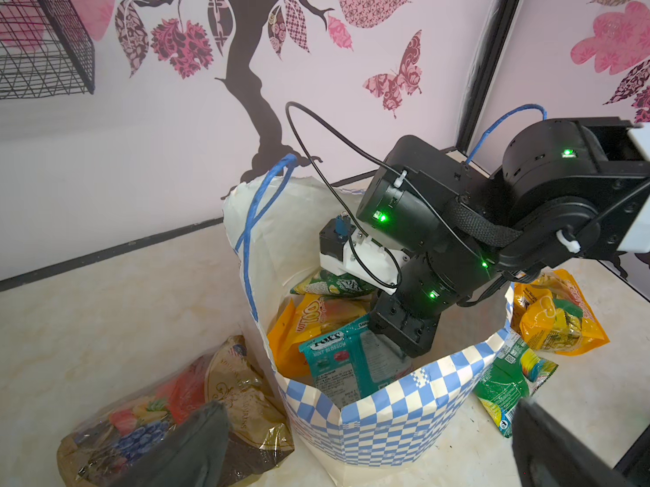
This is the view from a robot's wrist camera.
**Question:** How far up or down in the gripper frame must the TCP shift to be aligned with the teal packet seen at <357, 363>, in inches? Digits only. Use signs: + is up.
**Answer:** -7

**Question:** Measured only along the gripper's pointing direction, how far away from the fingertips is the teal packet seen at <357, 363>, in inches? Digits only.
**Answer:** 8

